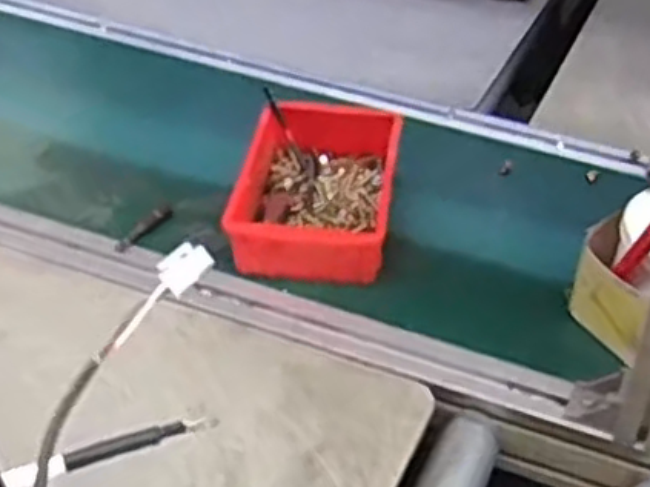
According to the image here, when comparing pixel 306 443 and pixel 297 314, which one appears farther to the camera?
pixel 297 314

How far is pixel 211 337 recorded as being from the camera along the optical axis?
75.5cm

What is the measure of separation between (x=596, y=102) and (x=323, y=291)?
0.467 meters

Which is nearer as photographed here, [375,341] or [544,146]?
[375,341]

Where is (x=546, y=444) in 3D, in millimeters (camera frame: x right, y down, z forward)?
(171, 155, 702)

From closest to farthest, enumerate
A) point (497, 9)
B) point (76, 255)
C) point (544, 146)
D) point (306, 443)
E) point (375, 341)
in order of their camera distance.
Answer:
point (306, 443) → point (375, 341) → point (76, 255) → point (544, 146) → point (497, 9)

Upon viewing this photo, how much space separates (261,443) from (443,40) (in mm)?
659

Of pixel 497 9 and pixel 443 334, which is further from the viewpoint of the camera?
pixel 497 9

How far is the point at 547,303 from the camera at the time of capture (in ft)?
2.510

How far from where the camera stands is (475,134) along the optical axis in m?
0.960

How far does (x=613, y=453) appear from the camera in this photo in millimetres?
673

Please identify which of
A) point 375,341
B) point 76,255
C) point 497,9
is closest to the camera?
point 375,341

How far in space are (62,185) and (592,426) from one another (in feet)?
1.763

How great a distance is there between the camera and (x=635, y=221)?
2.276 feet

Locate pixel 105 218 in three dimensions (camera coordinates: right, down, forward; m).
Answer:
(-0.193, -0.023, 0.872)

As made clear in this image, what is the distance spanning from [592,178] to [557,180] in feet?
0.119

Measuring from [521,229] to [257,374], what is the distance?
0.275m

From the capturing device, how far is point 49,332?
74.8cm

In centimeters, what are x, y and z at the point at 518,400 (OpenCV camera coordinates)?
(14.9, 12.1, 70.2)

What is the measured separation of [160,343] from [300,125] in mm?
269

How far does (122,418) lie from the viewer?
0.685m

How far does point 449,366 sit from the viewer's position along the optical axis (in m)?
0.729

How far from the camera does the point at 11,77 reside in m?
1.235
